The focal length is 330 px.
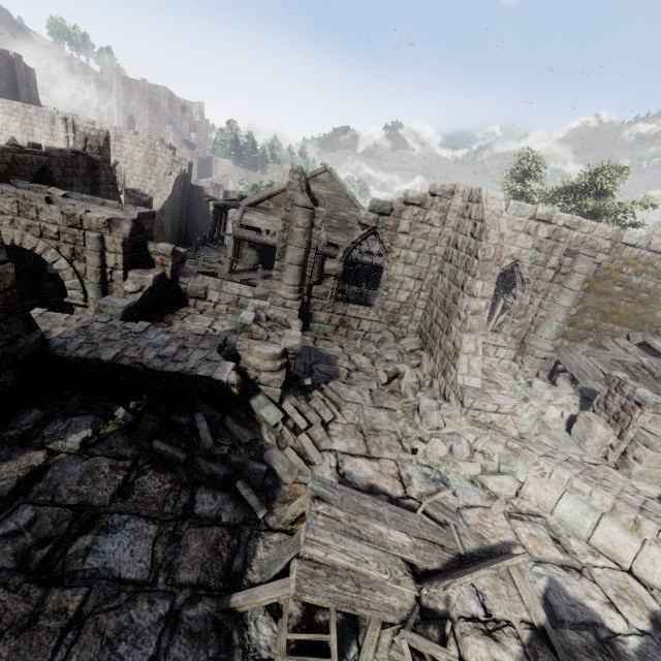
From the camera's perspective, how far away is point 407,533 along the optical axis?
511cm

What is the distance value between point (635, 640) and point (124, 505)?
7.72 metres

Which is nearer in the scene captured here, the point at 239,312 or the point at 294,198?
the point at 294,198

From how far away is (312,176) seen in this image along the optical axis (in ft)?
59.7

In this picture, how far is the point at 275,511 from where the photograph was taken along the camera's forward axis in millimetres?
5340

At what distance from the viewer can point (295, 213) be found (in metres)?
10.5

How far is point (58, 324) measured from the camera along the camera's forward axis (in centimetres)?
727

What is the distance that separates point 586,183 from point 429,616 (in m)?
22.7

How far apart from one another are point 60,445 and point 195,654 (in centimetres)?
404

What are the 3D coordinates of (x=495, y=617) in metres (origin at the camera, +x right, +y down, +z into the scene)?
(2.32, 4.03, 4.64)

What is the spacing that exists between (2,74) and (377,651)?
175ft

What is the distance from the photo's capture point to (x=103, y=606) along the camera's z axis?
3.78m

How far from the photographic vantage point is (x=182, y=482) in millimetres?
5449

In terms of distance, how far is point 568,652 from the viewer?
4.45m

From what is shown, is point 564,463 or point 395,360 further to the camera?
point 395,360

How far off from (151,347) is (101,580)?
154 inches

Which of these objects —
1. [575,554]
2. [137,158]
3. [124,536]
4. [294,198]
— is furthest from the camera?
[137,158]

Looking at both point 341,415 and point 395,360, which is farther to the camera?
point 395,360

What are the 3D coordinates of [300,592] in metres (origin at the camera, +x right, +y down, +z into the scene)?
(-0.33, 2.86, 3.61)

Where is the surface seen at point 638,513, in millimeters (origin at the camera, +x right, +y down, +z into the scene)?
(5484, 3261, 5879)

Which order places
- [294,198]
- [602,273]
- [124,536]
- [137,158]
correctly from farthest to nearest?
[137,158]
[602,273]
[294,198]
[124,536]

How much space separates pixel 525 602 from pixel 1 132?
44.7 metres

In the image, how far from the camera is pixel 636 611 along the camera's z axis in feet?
17.0
